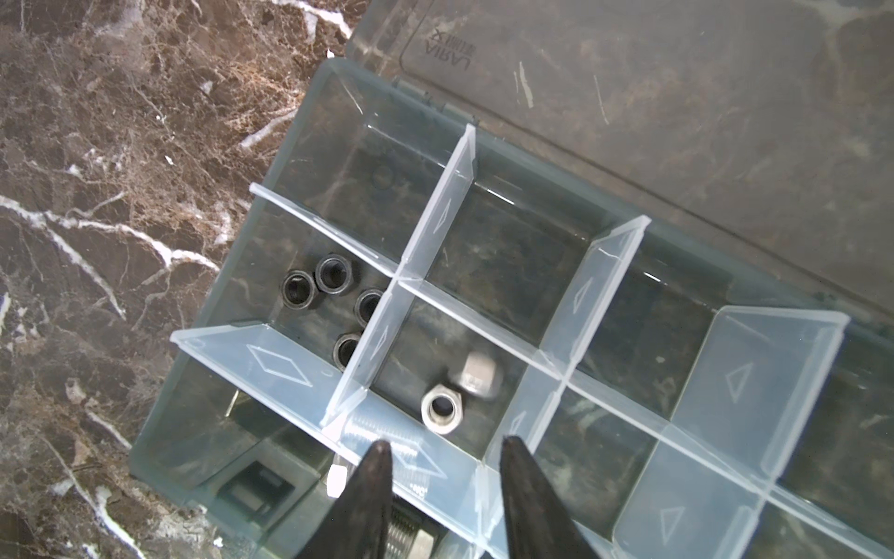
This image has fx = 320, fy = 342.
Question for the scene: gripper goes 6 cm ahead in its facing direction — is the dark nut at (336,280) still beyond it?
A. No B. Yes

B

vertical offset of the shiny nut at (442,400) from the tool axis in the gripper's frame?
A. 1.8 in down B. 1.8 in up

A

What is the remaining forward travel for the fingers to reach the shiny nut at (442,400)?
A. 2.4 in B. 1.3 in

A

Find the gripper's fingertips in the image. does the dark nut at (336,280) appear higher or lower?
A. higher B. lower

A

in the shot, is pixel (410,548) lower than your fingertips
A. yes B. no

A

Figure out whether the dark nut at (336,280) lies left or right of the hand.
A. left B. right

A

